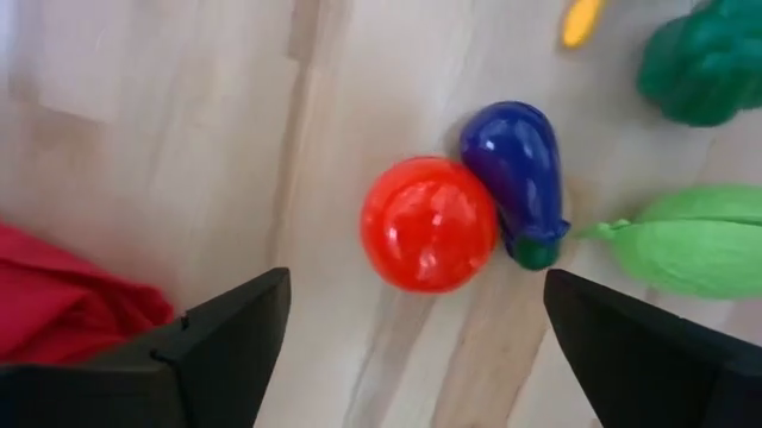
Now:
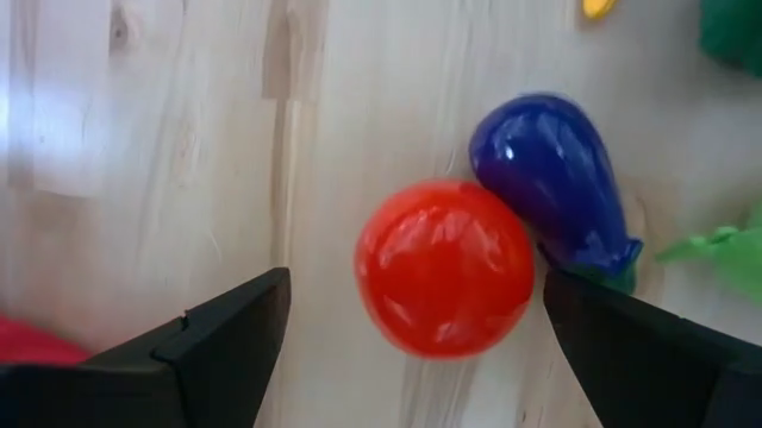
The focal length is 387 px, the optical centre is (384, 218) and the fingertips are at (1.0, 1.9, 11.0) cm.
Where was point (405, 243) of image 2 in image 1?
[406, 206]
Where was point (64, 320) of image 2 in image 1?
[62, 232]
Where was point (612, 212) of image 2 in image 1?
[555, 201]
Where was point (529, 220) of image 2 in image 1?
[497, 199]
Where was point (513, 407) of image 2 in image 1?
[456, 333]
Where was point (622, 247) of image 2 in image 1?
[556, 227]
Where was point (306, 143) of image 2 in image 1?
[321, 110]
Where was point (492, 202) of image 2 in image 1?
[472, 180]
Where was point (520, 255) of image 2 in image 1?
[489, 223]
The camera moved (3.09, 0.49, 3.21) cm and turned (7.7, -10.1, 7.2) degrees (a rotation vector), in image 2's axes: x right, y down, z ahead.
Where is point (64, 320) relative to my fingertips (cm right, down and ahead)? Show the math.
Match in image 1: (62, 232)
Lens distortion: small
Without the rotation = (62, 232) rotated by (-7.7, 10.1, -7.2) degrees = (166, 313)
Disparity in x = 166 - 64 = 102 px
Pixels from centre = 166 - 384 = -218 px
Depth = (focal length * move right - pixels from centre * move ahead) / disparity = (387 * 3.09 - (-218) * 3.21) / 102 = (1195.83 - (-699.78)) / 102 = 1895.61 / 102 = 18.6 cm
Right of the camera: about -15.6 cm
Down from the camera: about 5.0 cm
From the fingertips = (right, down, depth) - fingertips = (-15.6, 5.0, 18.6) - (1.0, 1.9, 11.0) = (-16.6, 3.1, 7.6) cm
Would the fingertips close on that exact spot? no
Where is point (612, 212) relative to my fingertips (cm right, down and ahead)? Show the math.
Match in image 1: (555, 201)
Lens distortion: small
Without the rotation = (555, 201) rotated by (-7.7, 10.1, -7.2) degrees = (644, 226)
Disparity in x = 644 - 612 = 32 px
Pixels from centre = 644 - 384 = 260 px
Depth = (focal length * move right - pixels from centre * move ahead) / disparity = (387 * 3.09 - 260 * 3.21) / 32 = (1195.83 - 834.6) / 32 = 361.23 / 32 = 11.3 cm
Right of the camera = (x - centre x) * depth / focal length = (612 - 384) * 11.3 / 387 = 6.7 cm
Down from the camera = (y - centre y) * depth / focal length = (212 - 218) * 11.3 / 387 = -0.2 cm
From the fingertips = (right, down, depth) - fingertips = (6.7, -0.2, 11.3) - (1.0, 1.9, 11.0) = (5.7, -2.1, 0.3) cm
Would the fingertips close on that exact spot? no
